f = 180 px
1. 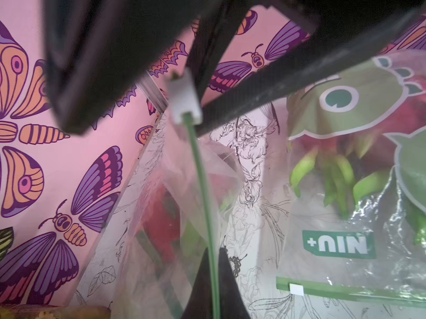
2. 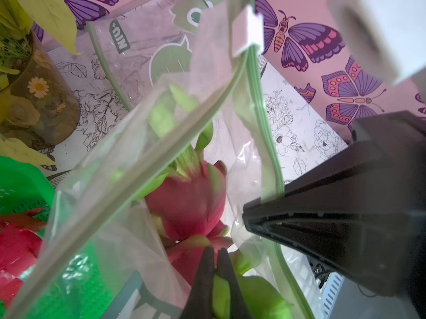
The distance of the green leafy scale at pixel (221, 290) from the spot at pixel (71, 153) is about 40.5 cm.
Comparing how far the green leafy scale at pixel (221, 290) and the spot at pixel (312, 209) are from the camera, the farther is the spot at pixel (312, 209).
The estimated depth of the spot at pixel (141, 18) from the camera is 46.8 cm.
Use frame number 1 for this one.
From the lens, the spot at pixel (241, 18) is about 7.5 cm away.
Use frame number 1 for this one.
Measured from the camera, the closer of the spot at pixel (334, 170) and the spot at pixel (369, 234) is the spot at pixel (369, 234).
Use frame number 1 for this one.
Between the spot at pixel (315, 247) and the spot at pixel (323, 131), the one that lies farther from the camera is the spot at pixel (323, 131).
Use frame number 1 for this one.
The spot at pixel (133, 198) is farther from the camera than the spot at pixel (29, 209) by 10.0 cm.
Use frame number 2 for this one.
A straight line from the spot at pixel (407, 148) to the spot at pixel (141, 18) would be 58.7 cm long.
